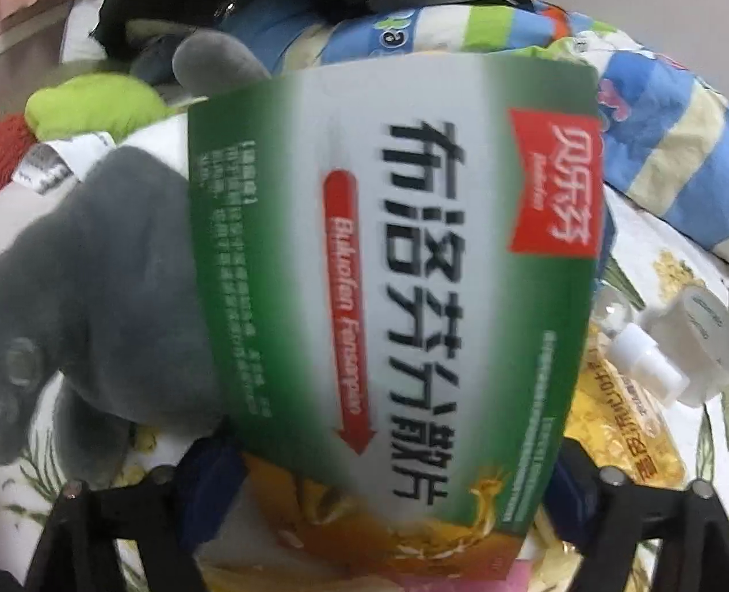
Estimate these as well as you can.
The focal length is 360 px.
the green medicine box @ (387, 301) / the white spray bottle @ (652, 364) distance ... 13.1 cm
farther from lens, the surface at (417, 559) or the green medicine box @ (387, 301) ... the surface at (417, 559)
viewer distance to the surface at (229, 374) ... 8.3 cm
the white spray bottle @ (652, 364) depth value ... 11.3 cm
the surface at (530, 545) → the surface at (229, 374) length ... 13.9 cm
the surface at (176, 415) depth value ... 10.6 cm
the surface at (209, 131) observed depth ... 6.5 cm
